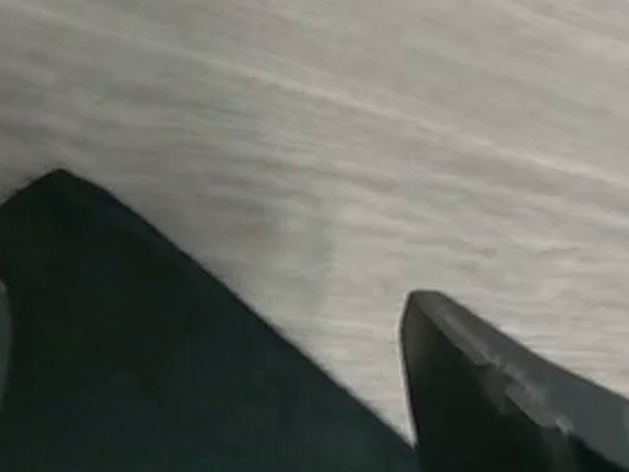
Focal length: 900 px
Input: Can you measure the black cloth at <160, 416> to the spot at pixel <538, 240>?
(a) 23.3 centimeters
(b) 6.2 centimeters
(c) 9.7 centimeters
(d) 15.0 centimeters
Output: (c) 9.7 centimeters
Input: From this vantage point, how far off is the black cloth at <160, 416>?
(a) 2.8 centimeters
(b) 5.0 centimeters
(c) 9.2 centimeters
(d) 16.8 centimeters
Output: (d) 16.8 centimeters
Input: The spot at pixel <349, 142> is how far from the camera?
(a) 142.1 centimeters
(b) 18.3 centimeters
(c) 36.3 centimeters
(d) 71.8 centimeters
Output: (b) 18.3 centimeters
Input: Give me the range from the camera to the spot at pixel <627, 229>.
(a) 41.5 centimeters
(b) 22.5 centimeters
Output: (b) 22.5 centimeters
